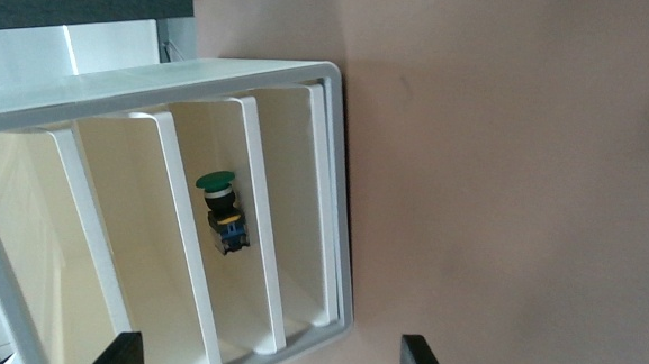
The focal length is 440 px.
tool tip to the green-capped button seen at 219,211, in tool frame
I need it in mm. left by 67; up by 22; forward by 261
